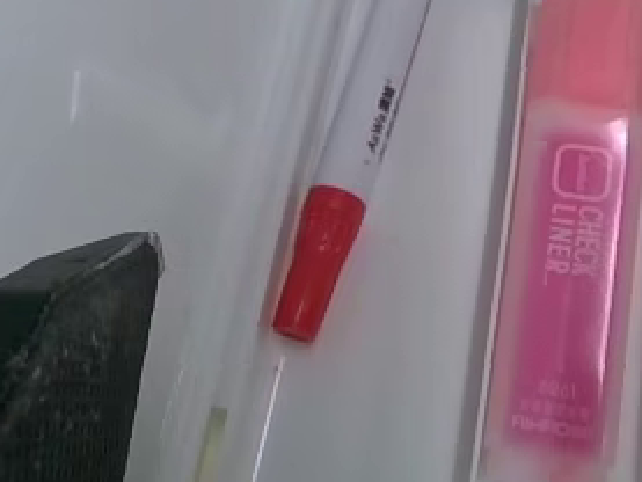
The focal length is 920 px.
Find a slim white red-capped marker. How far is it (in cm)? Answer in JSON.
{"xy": [360, 133], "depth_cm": 21.5}
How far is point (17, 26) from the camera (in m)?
0.167
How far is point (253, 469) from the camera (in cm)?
18.4
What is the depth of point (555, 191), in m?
0.201
